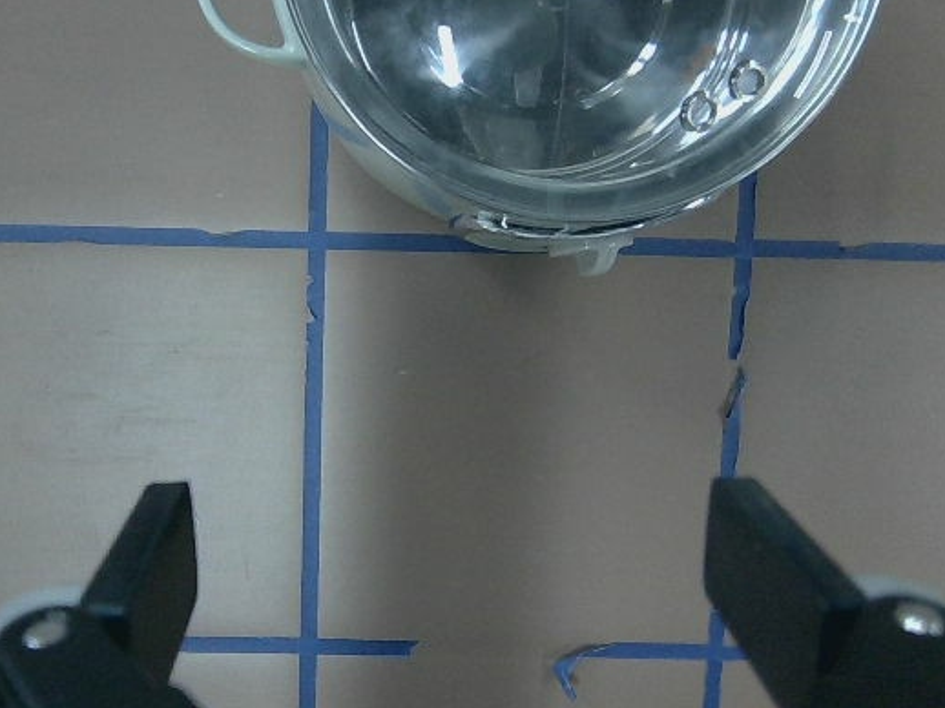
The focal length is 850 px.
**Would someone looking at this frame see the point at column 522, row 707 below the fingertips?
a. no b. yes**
b

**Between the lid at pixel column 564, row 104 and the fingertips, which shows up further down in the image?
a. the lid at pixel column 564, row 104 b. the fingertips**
b

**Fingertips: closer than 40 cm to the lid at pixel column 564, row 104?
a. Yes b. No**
a

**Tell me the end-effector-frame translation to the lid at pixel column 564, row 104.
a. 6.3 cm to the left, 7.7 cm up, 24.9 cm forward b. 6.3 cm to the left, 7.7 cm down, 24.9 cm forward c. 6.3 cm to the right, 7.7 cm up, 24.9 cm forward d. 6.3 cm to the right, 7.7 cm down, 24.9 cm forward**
c

